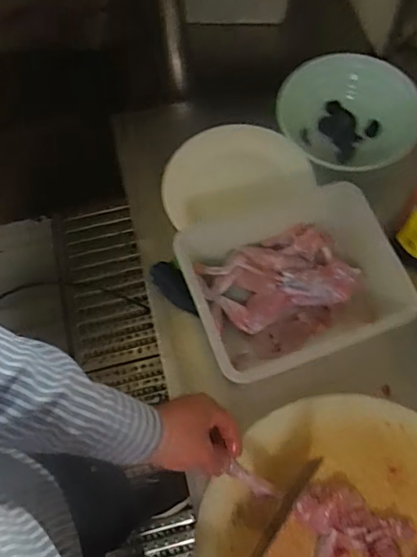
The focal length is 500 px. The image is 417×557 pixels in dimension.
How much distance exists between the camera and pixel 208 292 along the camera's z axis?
0.717m

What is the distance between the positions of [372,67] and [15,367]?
28.41 inches

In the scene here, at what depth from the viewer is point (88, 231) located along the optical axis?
5.577 feet

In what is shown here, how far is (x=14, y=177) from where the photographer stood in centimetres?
173.4

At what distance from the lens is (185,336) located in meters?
0.759

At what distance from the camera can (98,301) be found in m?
1.615

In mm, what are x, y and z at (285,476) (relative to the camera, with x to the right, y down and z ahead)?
(97, 249, 629)

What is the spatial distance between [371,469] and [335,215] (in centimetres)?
35.3

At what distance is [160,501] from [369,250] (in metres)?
0.942

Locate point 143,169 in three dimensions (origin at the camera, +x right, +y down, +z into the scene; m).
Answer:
(-0.124, -0.209, 0.969)

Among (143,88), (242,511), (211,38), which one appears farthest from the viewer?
(143,88)

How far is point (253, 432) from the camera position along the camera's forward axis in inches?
25.59

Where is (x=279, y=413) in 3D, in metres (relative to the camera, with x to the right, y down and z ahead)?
(0.094, 0.179, 0.663)

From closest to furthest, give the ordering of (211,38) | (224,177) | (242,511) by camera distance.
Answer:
(242,511)
(224,177)
(211,38)

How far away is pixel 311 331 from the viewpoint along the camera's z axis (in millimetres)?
711

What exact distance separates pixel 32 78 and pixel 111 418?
1588 mm

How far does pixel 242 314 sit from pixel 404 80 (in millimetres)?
473

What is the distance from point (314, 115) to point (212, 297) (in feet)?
1.293

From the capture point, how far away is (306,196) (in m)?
0.755

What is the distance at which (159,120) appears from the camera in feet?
3.079

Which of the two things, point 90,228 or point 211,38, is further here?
point 90,228

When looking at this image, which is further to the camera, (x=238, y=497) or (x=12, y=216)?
(x=12, y=216)

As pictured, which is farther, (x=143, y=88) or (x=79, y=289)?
(x=143, y=88)
